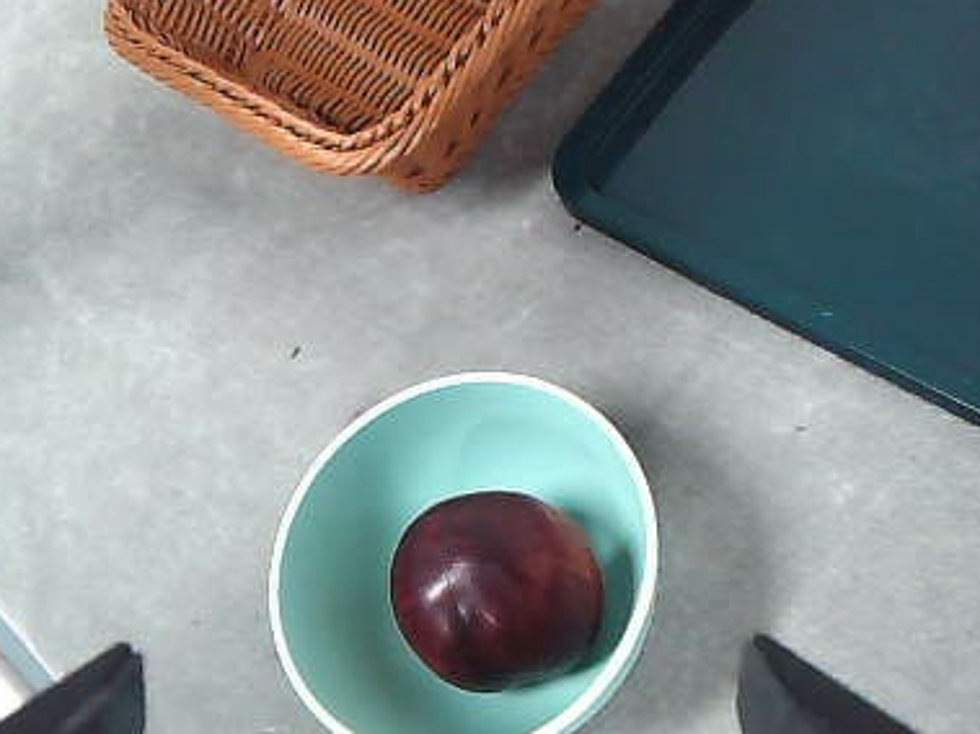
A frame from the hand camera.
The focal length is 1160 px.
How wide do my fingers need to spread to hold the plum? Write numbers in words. six centimetres
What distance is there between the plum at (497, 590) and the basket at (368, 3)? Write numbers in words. thirty-one centimetres
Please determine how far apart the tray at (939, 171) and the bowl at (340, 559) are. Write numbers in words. twenty-four centimetres
